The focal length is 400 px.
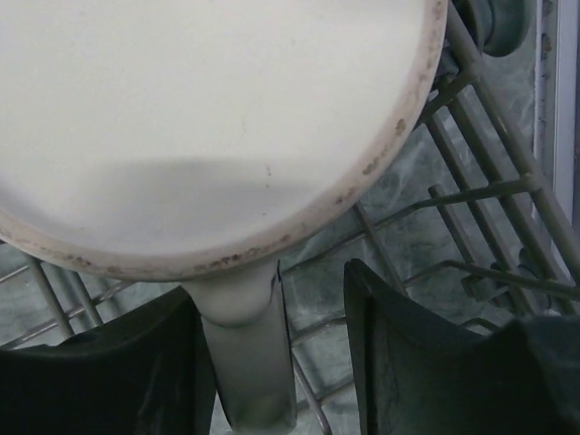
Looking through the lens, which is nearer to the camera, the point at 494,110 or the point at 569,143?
the point at 494,110

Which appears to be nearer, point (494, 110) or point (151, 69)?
point (151, 69)

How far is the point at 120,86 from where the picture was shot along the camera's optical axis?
0.066 metres

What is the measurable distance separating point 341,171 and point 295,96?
0.014 meters

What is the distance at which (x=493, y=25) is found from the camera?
0.099m

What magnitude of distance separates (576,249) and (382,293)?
0.046 m

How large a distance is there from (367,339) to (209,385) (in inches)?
1.84

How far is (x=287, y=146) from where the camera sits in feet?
0.215

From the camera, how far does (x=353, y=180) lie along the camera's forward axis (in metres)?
0.067

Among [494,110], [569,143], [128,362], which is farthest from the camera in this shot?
[569,143]

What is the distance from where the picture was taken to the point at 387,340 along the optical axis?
0.262 feet

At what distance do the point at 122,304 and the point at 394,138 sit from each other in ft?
0.518

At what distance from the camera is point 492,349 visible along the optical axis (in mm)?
41

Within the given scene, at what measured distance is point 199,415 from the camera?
10.3cm

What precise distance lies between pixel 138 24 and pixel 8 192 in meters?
0.035

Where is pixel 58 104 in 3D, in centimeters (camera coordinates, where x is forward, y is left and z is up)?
(6.6, 3.8, 1.9)

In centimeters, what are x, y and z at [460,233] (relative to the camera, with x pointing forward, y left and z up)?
(16.4, -7.2, -0.7)

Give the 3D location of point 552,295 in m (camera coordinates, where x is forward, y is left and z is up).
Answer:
(0.102, -0.069, -0.021)

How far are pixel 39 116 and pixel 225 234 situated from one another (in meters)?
0.037

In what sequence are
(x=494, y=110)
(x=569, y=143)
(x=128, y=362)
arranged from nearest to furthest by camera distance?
(x=128, y=362)
(x=494, y=110)
(x=569, y=143)

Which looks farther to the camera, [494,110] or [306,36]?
[494,110]

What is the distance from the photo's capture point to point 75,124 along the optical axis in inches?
2.61

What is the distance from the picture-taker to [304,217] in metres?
0.066
